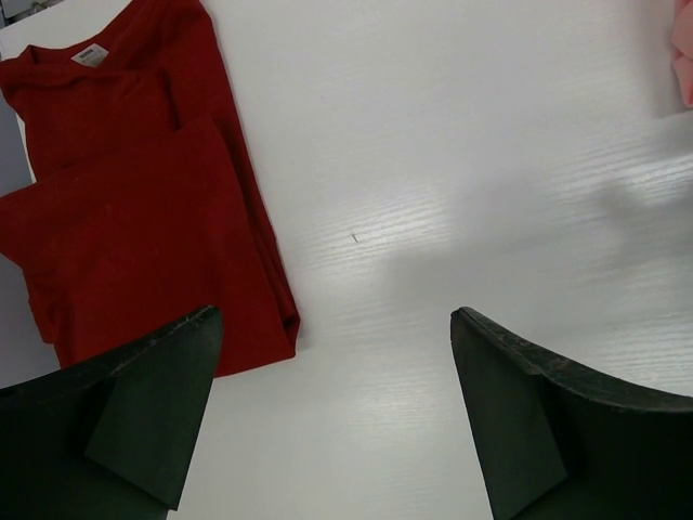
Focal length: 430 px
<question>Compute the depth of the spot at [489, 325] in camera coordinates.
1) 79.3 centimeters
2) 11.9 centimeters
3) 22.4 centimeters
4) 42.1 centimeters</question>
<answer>2</answer>
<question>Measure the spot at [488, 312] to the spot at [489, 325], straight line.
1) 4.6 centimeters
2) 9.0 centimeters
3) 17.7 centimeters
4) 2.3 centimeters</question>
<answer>3</answer>
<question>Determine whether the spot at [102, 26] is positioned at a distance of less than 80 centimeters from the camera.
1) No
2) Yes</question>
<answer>2</answer>
